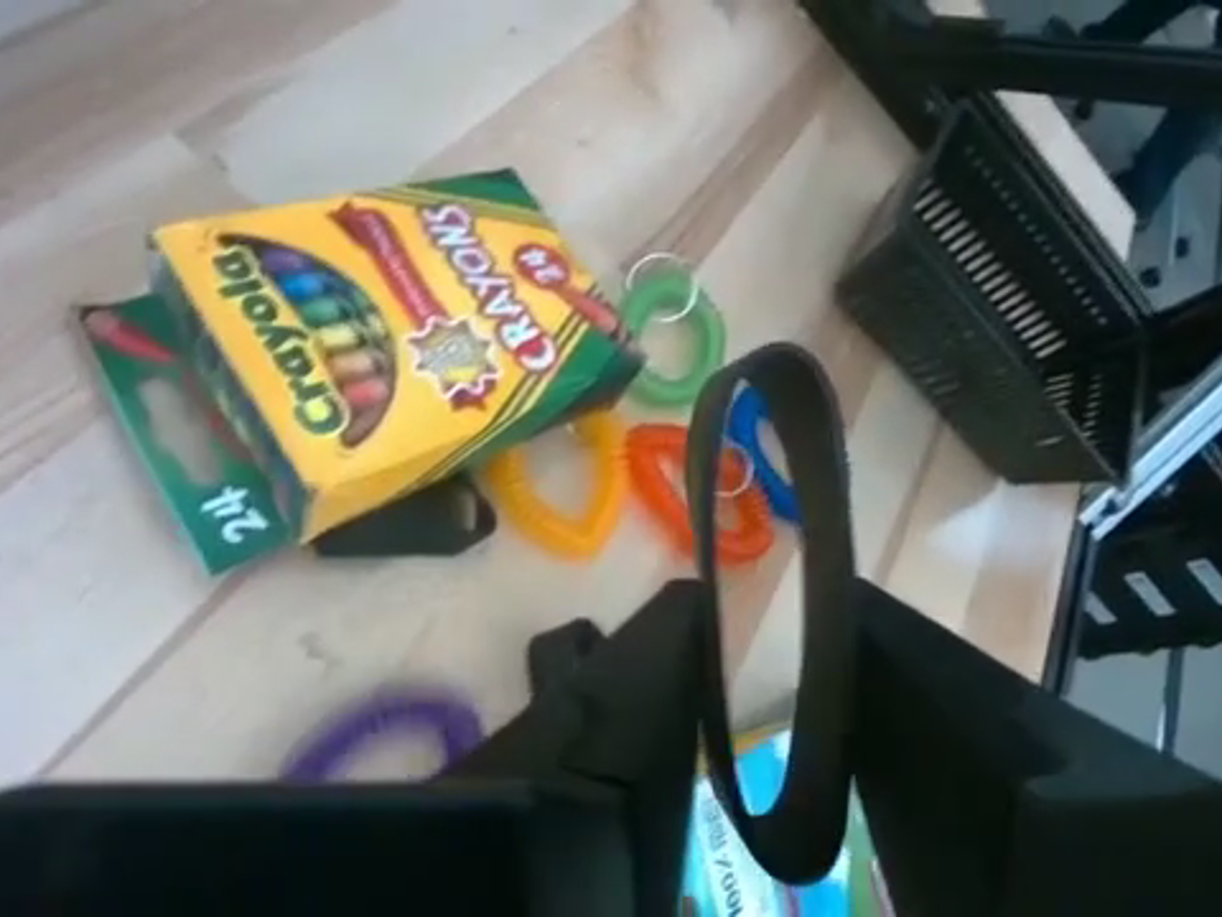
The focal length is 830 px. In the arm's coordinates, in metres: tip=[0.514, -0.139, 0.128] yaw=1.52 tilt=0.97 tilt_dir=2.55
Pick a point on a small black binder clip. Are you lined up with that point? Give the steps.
Small black binder clip: pixel (400, 520)
Spot straight below the gripper: (428, 721)
Offset right in the picture: about -0.018 m
Offset up in the picture: about 0.045 m
Picture right, in the arm's axes = (cos(yaw), sin(yaw)) = (cos(1.52), sin(1.52)) = (0.051, 0.999)
Picture up, in the arm's axes = (-sin(yaw), cos(yaw)) = (-0.999, 0.051)
Move = offset right * picture right + offset up * picture up = -0.018 * (0.051, 0.999) + 0.045 * (-0.999, 0.051) = (-0.046, -0.016) m
Goal = tip + move = (0.514, -0.139) + (-0.046, -0.016) = (0.468, -0.155) m
Distance to move = sqrt((-0.046)^2 + (-0.016)^2) = 0.049 m
Lined up (within 0.02 m)? 0.049 >= 0.02, so no
